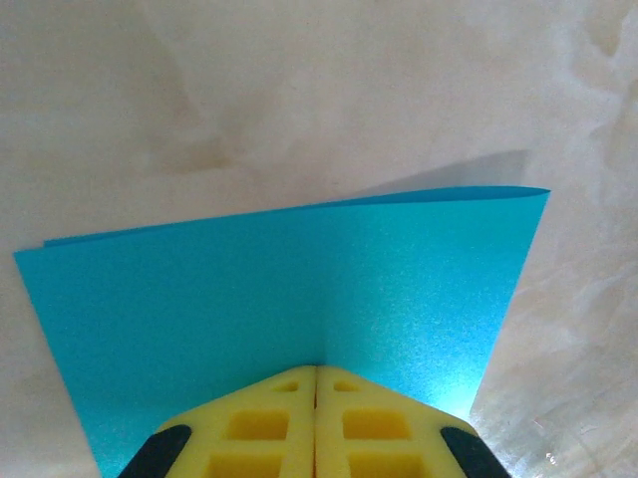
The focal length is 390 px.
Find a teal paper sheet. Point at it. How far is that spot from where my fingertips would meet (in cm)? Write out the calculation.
Where the fingertips would meet: pixel (315, 385), depth ≈ 9.4 cm
Teal paper sheet: pixel (386, 288), depth ≈ 8.6 cm
Ahead = object depth - fingertip depth = 8.6 - 9.4 = -0.8 cm
Right of the fingertips ≈ 1.5 cm
Down from the fingertips ≈ -2.4 cm
Distance = √(ahead² + right² + down²) = √((-0.8)² + 1.5² + (-2.4)²) = 2.9 cm
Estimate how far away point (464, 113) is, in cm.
7.6
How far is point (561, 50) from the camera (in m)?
0.078
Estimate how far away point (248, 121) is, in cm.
6.1
